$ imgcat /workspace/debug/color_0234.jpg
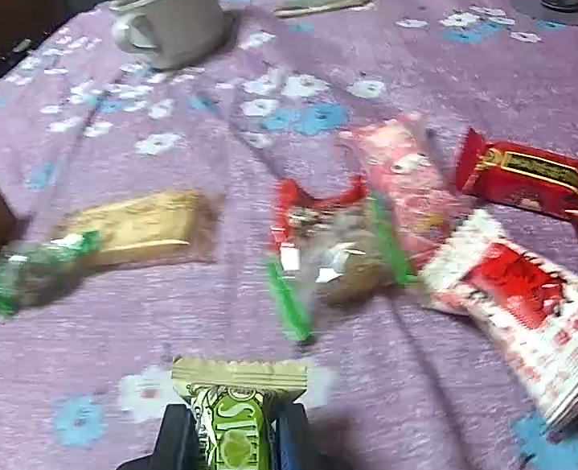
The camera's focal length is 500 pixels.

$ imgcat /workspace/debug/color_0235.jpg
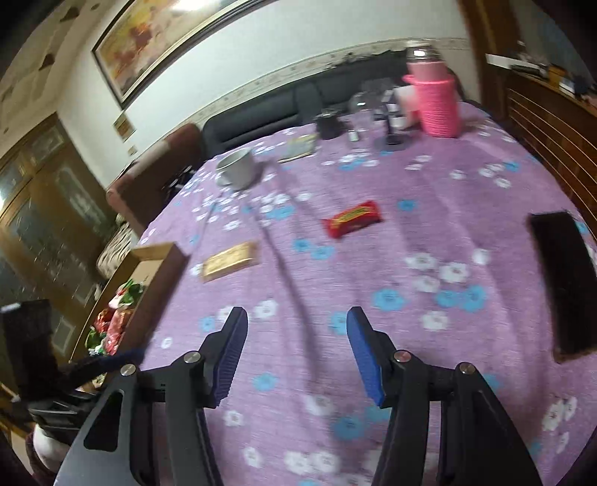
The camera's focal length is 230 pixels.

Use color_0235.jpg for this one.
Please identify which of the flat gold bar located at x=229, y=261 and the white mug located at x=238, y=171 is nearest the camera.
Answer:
The flat gold bar
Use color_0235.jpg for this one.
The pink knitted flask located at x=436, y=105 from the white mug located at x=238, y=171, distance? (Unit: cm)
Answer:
38.9 cm
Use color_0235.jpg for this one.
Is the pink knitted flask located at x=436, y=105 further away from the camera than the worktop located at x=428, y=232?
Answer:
Yes
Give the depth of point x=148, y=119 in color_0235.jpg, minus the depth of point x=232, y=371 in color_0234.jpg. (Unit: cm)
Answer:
154.1 cm
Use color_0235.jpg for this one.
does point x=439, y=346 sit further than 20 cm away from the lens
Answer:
No
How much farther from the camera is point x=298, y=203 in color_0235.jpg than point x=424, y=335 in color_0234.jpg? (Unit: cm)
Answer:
17.6 cm
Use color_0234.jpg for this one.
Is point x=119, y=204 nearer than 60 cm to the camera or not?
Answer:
Yes
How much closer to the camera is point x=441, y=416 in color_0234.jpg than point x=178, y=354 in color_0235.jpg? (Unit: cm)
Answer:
9.7 cm
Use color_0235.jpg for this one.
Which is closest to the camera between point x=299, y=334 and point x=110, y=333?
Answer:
Point x=299, y=334
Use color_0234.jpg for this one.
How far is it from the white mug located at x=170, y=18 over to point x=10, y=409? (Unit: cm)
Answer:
29.6 cm
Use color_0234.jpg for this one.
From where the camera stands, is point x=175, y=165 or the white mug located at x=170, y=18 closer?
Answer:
Point x=175, y=165
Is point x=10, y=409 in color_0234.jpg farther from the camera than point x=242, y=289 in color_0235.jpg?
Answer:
No
